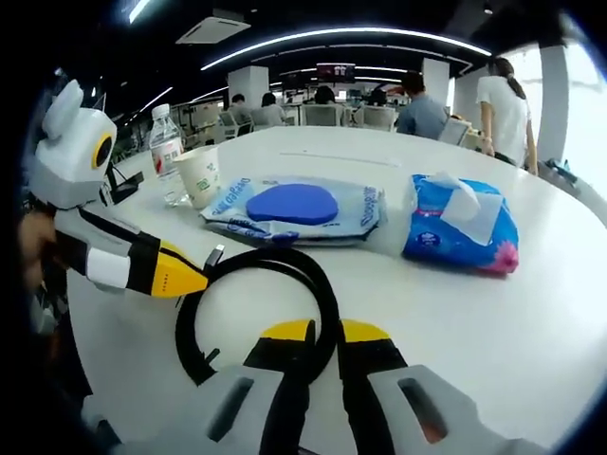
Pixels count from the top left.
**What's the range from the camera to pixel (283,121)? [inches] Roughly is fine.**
Roughly 104 inches.

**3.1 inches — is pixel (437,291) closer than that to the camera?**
no

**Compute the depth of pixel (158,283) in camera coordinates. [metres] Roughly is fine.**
Looks like 0.10 metres.

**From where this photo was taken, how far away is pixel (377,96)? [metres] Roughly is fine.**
It's about 2.32 metres away.

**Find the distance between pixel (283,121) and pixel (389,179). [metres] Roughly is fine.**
It comes to 2.84 metres.

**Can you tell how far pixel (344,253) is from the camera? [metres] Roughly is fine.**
Maybe 0.19 metres.

